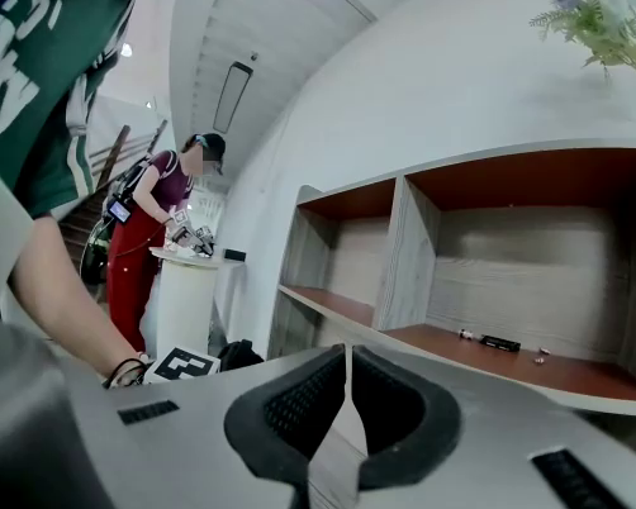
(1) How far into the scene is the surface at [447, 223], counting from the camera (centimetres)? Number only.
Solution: 24.5
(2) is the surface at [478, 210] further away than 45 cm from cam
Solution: Nope
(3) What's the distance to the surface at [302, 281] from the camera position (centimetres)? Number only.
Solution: 50.6
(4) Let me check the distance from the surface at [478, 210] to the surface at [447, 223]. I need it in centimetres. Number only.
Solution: 4.9
